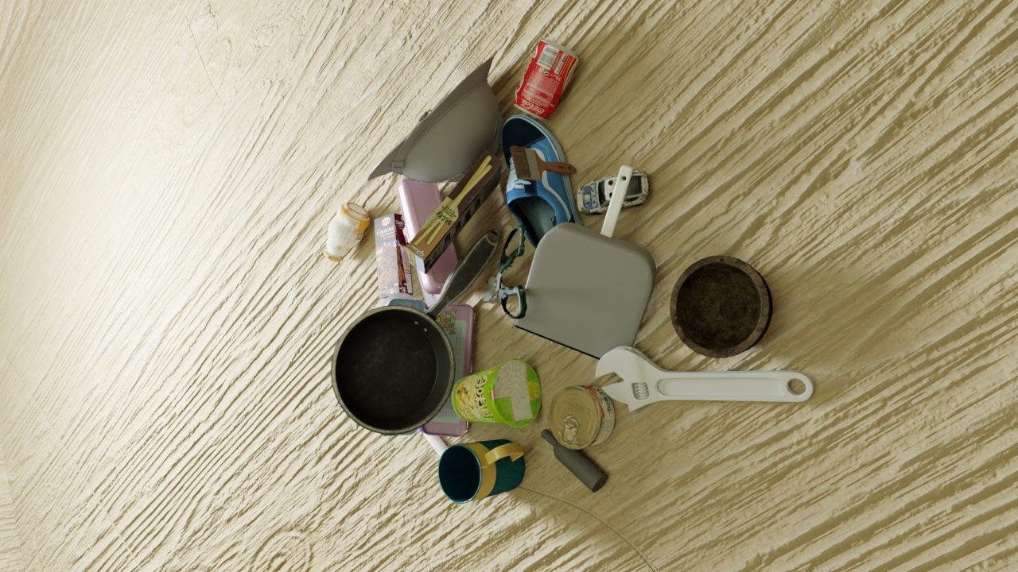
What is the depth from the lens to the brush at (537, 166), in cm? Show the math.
Opposite edges: (512, 161), (575, 172)
Physical size across the line of sight ≈ 8.8 cm
Apparent size = √((575 - 512)² + (172 - 161)²) = 64 px
Focal length ≈ 730 px
Distance = focal length × physical size / apparent size = 730 × 8.8 / 64 = 100.4 cm
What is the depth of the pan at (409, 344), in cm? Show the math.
Opposite edges: (487, 231), (425, 423)
Physical size across the line of sight ≈ 30.3 cm
Apparent size = √((487 - 425)² + (423 - 231)²) = 202 px
Distance = focal length × physical size / apparent size = 730 × 30.3 / 202 = 109.5 cm
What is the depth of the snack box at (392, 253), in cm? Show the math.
Opposite edges: (390, 213), (395, 298)
Physical size across the line of sight ≈ 14.7 cm
Apparent size = √((395 - 390)² + (298 - 213)²) = 85 px
Distance = focal length × physical size / apparent size = 730 × 14.7 / 85 = 126.2 cm
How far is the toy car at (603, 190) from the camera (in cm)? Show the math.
Opposite edges: (576, 201), (649, 185)
Physical size across the line of sight ≈ 10.2 cm
Apparent size = √((649 - 576)² + (201 - 185)²) = 75 px
Distance = focal length × physical size / apparent size = 730 × 10.2 / 75 = 99.3 cm
